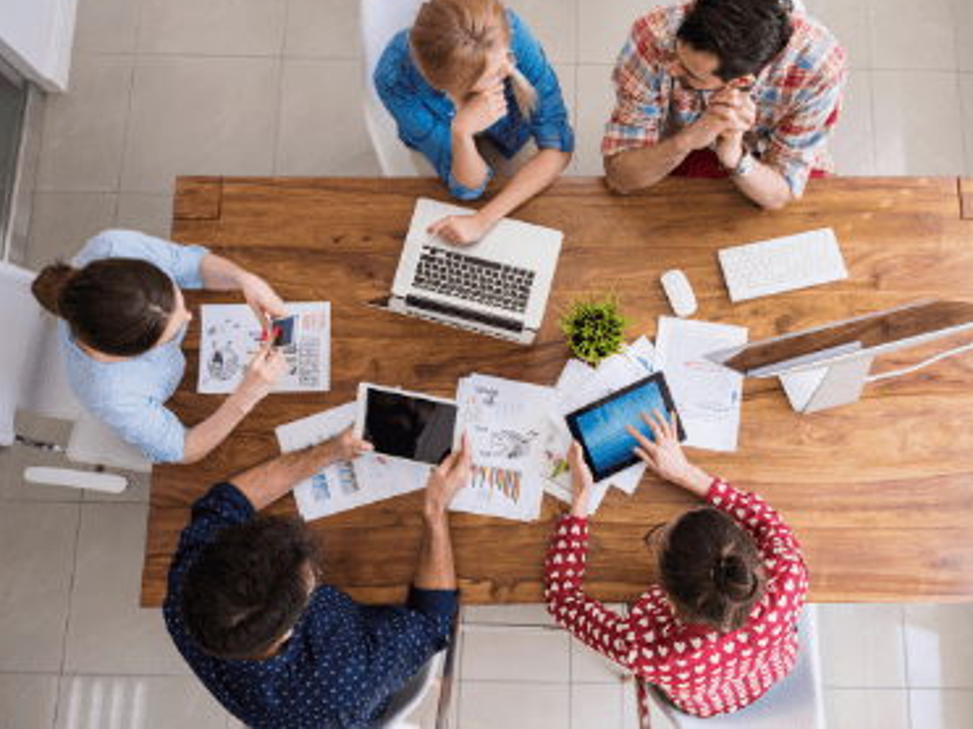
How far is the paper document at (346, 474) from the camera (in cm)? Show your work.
Edge pixels: (296, 507), (430, 468)
Physical span ≈ 32.2 cm
Apparent span = √((430 - 296)² + (507 - 468)²) = 140 px
Focal length ≈ 690 px
Depth = focal length · physical span / apparent span = 690 · 32.2 / 140 = 158.7 cm
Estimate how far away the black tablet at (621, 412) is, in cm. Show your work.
Edge pixels: (573, 439), (670, 392)
Physical span ≈ 24.8 cm
Apparent span = √((670 - 573)² + (439 - 392)²) = 108 px
Depth = focal length · physical span / apparent span = 690 · 24.8 / 108 = 158.4 cm
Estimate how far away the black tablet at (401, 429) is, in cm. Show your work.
Edge pixels: (357, 415), (460, 436)
Physical span ≈ 24.0 cm
Apparent span = √((460 - 357)² + (436 - 415)²) = 105 px
Depth = focal length · physical span / apparent span = 690 · 24.0 / 105 = 157.7 cm
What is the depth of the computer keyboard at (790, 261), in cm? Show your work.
Edge pixels: (723, 276), (840, 251)
Physical span ≈ 28.8 cm
Apparent span = √((840 - 723)² + (276 - 251)²) = 120 px
Depth = focal length · physical span / apparent span = 690 · 28.8 / 120 = 165.6 cm
